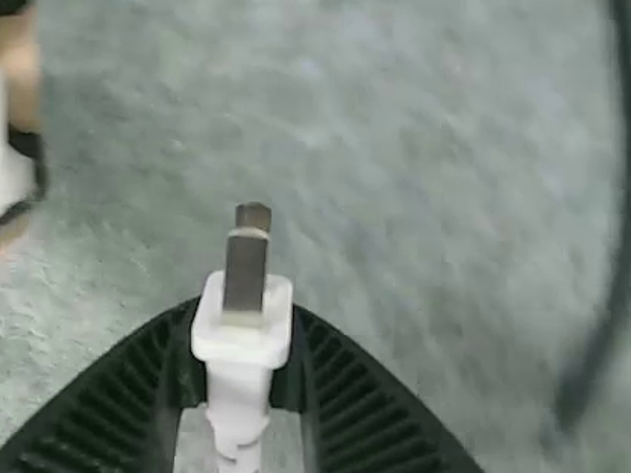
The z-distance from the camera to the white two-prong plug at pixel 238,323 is 4.6 inches.
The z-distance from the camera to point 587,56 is 5.4 inches.
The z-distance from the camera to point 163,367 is 4.4 inches.
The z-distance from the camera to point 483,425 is 6.9 inches.
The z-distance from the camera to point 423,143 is 6.1 inches.
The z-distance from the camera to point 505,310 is 6.4 inches.
